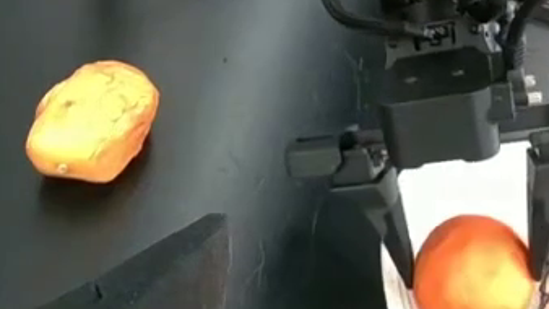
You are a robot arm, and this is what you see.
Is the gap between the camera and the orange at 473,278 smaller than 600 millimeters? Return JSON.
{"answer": true}
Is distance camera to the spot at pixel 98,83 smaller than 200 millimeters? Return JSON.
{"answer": false}
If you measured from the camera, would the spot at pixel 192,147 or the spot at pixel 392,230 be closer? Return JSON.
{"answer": "spot at pixel 392,230"}
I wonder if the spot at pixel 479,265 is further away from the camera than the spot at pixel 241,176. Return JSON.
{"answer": false}
